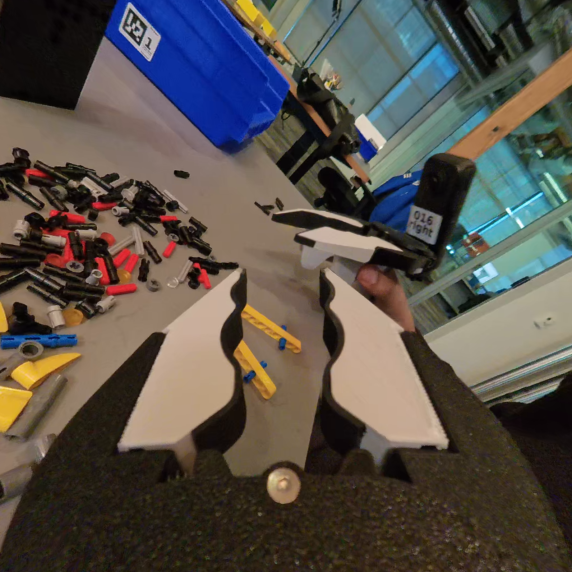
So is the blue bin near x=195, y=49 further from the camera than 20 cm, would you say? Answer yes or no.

yes

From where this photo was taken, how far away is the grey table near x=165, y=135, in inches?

12.1 in

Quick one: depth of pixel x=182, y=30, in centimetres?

32.7 cm

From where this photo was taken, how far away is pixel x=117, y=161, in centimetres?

22.9 cm

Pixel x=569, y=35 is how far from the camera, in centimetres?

271.6 cm

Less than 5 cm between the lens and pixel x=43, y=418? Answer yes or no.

no

